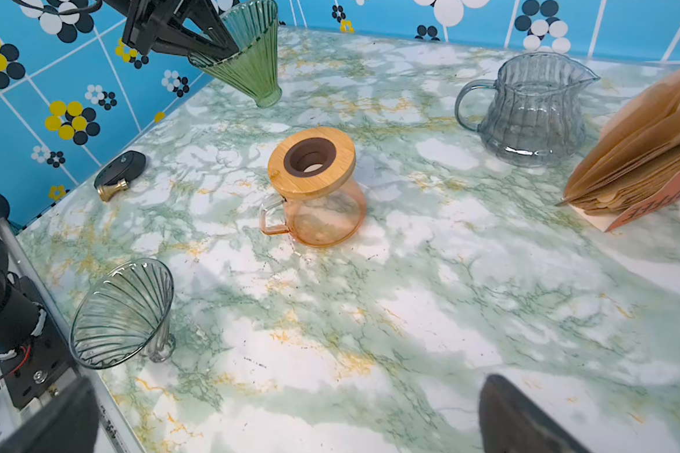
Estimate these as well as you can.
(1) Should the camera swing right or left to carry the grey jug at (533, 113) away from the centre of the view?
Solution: left
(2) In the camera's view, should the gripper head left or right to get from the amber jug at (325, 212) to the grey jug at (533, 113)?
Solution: right
